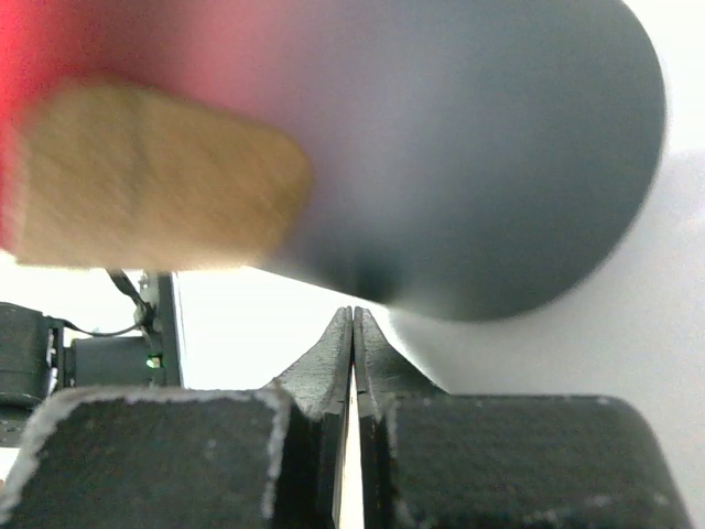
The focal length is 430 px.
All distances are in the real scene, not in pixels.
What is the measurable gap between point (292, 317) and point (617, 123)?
15.3 cm

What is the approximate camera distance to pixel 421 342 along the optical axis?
0.134 meters

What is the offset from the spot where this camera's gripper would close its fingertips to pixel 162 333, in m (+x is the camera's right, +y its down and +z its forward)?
(-0.155, 0.036, 0.195)

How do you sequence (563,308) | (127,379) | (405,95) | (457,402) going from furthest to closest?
(127,379) > (563,308) > (405,95) > (457,402)

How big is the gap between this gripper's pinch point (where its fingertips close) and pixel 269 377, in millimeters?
89

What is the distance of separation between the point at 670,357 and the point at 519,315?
0.107ft

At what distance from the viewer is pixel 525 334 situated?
10.7 centimetres

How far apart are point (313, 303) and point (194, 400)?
0.503ft

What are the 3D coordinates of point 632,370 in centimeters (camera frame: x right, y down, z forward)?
(5.6, 2.1, 8.7)

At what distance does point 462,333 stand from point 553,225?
45 mm

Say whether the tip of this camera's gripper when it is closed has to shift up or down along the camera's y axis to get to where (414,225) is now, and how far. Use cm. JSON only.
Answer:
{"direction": "up", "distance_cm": 2.5}

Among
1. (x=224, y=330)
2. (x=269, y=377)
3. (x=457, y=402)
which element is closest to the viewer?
(x=457, y=402)

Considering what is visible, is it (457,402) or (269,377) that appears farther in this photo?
(269,377)

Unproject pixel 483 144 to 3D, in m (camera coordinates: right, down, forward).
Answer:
(0.021, -0.021, 0.072)

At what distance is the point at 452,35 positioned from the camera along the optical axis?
0.061m

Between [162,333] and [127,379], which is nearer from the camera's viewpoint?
[127,379]

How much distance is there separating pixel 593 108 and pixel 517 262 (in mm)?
33

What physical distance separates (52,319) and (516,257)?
1.147 ft

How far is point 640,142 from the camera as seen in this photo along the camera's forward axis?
84 mm

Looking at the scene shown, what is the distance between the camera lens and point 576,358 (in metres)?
0.096

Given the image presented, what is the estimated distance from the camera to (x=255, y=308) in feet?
0.771

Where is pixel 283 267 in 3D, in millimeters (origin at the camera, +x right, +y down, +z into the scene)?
(-15, 0, 86)

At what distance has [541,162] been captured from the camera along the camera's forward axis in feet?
0.257

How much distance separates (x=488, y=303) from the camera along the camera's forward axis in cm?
10.5

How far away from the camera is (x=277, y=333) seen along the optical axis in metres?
0.212

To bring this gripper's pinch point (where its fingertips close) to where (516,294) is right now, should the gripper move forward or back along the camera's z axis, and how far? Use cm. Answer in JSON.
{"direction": "back", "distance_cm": 4.9}

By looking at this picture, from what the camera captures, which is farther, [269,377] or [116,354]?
[116,354]
